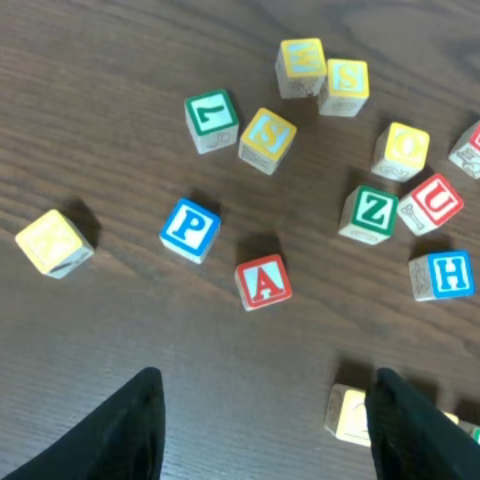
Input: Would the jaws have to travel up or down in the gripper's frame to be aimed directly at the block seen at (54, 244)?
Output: It's down in the gripper's frame.
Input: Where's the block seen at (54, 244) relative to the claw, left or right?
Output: That's left.
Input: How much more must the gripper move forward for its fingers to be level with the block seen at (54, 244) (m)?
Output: The block seen at (54, 244): 0.167 meters.
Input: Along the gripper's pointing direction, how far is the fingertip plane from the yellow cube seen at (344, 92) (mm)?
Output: About 256 millimeters.
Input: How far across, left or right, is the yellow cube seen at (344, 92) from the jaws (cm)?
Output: I'd say 5.9 centimeters right.
